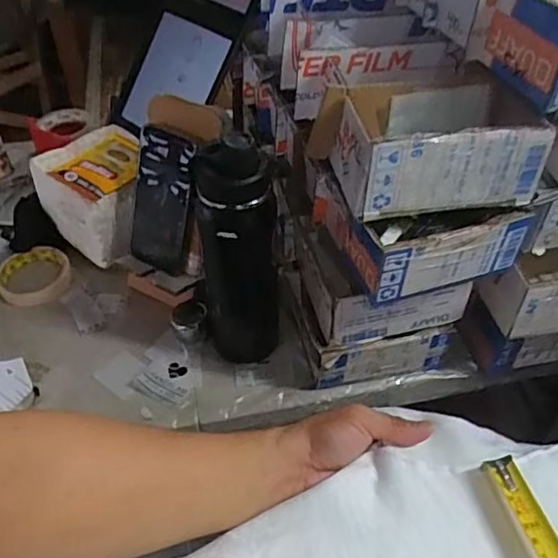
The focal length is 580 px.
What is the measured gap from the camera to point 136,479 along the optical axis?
36.8cm

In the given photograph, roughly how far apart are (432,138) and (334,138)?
0.106 m

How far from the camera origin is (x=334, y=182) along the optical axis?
1.784ft

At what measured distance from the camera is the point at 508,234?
0.511m

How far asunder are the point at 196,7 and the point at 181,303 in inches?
16.31

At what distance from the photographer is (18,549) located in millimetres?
334

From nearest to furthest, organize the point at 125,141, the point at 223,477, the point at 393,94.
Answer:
the point at 223,477 → the point at 393,94 → the point at 125,141

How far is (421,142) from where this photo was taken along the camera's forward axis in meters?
0.422

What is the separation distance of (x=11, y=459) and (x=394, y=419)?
27.1 cm

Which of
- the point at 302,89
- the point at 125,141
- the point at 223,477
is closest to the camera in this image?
the point at 223,477

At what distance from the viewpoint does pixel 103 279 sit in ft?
2.529

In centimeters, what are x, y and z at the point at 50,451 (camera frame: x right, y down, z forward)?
(-13.0, 9.8, 33.7)

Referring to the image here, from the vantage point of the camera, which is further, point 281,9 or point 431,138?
point 281,9

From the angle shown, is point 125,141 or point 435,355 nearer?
point 435,355

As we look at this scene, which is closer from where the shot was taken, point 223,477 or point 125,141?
point 223,477

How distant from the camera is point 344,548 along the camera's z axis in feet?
1.327

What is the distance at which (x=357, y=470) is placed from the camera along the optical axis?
1.470 feet

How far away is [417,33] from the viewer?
588 millimetres

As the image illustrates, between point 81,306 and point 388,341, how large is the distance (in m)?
0.391

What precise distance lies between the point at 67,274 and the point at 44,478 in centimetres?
48.1

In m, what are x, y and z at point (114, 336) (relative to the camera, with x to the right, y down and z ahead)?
(-0.202, 0.070, 0.716)

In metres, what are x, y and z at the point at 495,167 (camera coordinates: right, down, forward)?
(0.172, -0.089, 0.454)

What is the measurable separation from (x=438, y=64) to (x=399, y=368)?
12.83 inches
